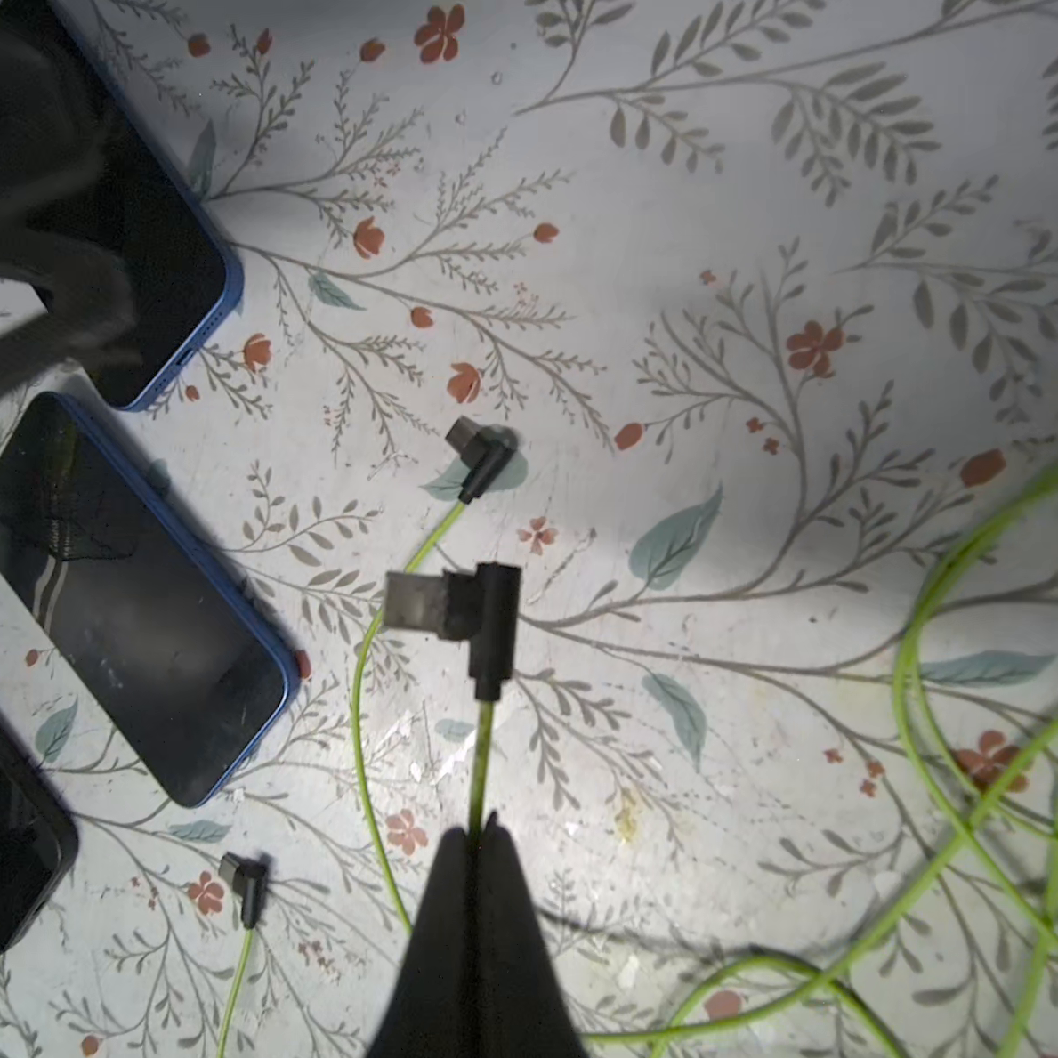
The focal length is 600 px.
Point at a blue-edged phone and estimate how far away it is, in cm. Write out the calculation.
Location: (139, 606)
Edges: (5, 447), (251, 750)
Size in pixels = sqrt((251 - 5)**2 + (750 - 447)**2) = 390 px
True size ~ 14.5 cm
Depth = focal length * true size / size in pixels = 600 * 14.5 / 390 = 22.3 cm
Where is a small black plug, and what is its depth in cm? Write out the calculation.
Location: (483, 447)
Edges: (447, 435), (497, 476)
Size in pixels = sqrt((497 - 447)**2 + (476 - 435)**2) = 65 px
True size ~ 2.1 cm
Depth = focal length * true size / size in pixels = 600 * 2.1 / 65 = 19.4 cm
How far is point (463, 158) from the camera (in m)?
0.182
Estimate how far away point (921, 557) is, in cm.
15.0
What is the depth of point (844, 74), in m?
0.152
